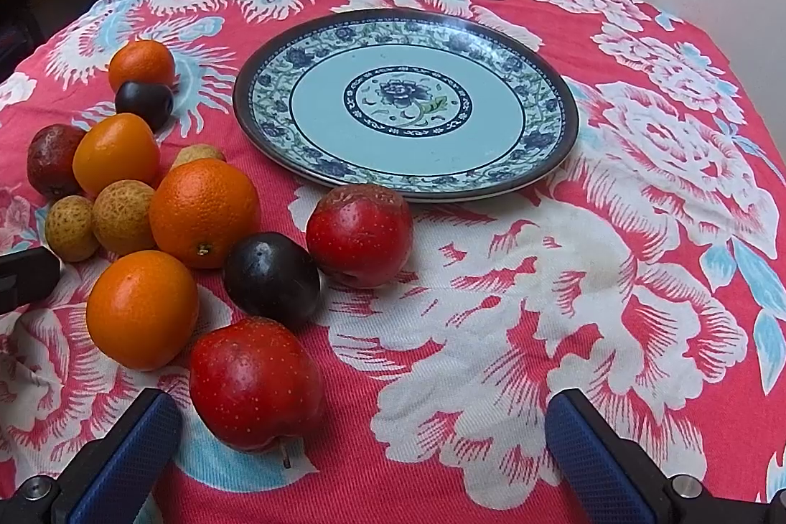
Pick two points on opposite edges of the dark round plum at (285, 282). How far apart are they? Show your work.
Physical size ~ 2.8 cm
Endpoints: (226, 259), (322, 296)
Size in pixels = sqrt((322 - 226)**2 + (296 - 259)**2) = 103 px
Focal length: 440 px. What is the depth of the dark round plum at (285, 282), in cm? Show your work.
Distance = focal length * physical size / size in pixels = 440 * 2.8 / 103 = 12.0 cm
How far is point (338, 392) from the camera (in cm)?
11.6
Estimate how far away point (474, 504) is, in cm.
9.8
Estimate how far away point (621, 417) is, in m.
0.11
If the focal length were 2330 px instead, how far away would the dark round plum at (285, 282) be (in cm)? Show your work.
Distance = focal length * physical size / size in pixels = 2330 * 2.8 / 103 = 63.3 cm
